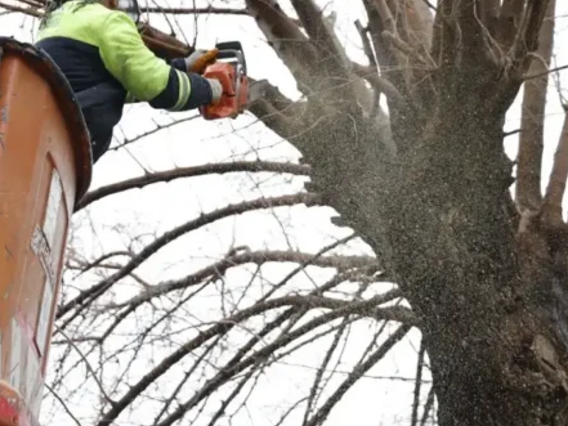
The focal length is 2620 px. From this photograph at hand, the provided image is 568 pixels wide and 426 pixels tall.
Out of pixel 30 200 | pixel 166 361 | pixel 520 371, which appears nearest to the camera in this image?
pixel 30 200

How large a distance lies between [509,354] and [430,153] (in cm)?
97

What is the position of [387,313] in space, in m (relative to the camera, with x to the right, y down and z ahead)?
(0.42, 0.41, 10.71)

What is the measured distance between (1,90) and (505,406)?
2.93 meters

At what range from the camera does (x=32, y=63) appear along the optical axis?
6785 millimetres

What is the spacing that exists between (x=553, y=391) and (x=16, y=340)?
2909 mm

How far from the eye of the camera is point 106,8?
915cm

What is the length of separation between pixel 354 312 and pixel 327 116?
1.08 metres

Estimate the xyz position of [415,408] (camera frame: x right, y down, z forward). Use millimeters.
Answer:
(620, 925, 12431)

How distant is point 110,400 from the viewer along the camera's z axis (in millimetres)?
10597

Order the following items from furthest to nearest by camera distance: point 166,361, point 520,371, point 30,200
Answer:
point 166,361 > point 520,371 > point 30,200

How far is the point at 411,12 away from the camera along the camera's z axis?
11375mm

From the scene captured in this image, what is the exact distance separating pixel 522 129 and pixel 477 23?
1567 mm

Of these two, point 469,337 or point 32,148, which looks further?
point 469,337

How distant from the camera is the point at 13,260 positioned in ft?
21.4

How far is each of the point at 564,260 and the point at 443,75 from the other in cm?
113

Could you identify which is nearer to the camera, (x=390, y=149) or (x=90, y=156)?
(x=90, y=156)

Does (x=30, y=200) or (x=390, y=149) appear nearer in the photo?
(x=30, y=200)

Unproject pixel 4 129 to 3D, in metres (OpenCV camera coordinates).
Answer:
(-0.70, -0.21, 6.56)

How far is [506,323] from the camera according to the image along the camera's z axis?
9.22m

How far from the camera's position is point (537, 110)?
11.2 m

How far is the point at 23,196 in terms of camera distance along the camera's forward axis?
661 centimetres

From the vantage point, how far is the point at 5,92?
6634 mm
